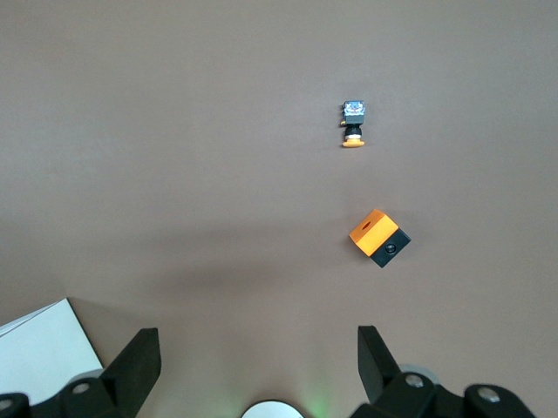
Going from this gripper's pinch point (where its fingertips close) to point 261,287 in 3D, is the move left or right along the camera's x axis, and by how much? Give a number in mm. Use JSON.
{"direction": "left", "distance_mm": 29}

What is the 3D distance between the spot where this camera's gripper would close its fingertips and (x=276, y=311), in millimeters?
531

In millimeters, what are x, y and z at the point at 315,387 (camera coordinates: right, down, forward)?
(71, 370, 698)

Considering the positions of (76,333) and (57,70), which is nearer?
(57,70)

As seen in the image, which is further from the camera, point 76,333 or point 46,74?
point 76,333

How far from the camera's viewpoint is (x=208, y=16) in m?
0.598

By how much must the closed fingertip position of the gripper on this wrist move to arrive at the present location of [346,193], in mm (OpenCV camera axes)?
(134, -91, 472)

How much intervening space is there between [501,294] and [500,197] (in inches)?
7.60

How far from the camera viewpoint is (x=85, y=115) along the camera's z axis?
2.071ft

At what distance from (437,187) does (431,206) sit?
1.47 inches

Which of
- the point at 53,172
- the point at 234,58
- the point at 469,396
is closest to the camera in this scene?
the point at 469,396

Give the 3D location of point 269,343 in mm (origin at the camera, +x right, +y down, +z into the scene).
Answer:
(-23, 272, 686)

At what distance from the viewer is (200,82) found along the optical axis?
2.018 ft

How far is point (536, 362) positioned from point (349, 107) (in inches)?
24.87

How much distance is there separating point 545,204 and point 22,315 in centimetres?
105.9

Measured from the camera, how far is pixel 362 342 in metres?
0.144

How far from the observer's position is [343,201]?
0.638 meters

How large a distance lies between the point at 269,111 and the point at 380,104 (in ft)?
0.662

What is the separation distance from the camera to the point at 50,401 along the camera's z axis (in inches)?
4.28

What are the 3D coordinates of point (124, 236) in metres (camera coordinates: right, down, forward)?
(-0.309, 0.051, 0.663)

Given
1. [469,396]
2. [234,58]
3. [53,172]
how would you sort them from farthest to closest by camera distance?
[53,172] → [234,58] → [469,396]

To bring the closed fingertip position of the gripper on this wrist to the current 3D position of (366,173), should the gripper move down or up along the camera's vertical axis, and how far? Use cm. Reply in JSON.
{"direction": "up", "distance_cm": 12.8}

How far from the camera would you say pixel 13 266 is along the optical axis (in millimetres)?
679

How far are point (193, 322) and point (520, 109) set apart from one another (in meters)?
0.740

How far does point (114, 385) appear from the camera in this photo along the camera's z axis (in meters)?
0.114

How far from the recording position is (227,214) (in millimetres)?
650

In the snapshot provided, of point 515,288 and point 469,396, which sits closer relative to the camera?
point 469,396
